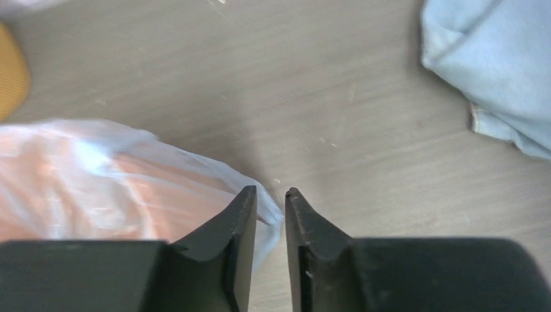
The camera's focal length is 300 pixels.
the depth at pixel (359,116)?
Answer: Approximately 423 millimeters.
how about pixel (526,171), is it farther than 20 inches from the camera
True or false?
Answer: False.
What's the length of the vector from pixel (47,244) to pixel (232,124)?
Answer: It's about 424 millimeters.
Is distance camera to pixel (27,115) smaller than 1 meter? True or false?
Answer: True.
